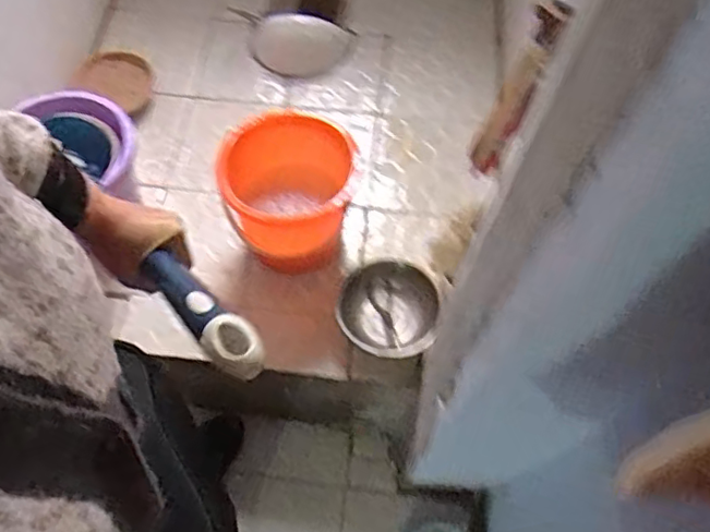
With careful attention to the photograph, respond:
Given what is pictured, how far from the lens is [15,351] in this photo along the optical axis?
22.7cm

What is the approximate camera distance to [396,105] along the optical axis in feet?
4.750

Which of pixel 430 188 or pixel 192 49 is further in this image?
pixel 192 49

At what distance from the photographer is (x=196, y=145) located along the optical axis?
137.0cm

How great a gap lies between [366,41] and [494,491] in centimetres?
102.6

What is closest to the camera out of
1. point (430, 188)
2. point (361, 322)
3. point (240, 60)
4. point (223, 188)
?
point (223, 188)

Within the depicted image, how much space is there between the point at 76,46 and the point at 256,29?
408 mm

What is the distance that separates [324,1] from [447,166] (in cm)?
80.2

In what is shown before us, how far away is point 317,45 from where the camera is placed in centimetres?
145.5

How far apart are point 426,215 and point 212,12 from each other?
73.4 centimetres

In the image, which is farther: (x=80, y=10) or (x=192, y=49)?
(x=192, y=49)

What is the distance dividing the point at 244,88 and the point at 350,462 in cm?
85.4

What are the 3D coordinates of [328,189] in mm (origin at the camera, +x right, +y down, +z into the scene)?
(-48, -139, 1159)

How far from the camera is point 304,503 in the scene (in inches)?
50.36

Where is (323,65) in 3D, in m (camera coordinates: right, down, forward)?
(-0.073, -0.462, 1.473)

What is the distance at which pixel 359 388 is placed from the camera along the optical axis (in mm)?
1126

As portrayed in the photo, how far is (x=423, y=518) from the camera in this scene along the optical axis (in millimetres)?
1246

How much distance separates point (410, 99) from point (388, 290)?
0.497 metres

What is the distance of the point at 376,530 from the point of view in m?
1.250

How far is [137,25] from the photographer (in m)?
1.527

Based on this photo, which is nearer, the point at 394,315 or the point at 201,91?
the point at 394,315

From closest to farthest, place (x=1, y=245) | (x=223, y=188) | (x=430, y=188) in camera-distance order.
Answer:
(x=1, y=245) < (x=223, y=188) < (x=430, y=188)

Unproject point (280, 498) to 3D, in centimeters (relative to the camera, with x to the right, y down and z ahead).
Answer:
(-15.0, 47.0, 128.3)
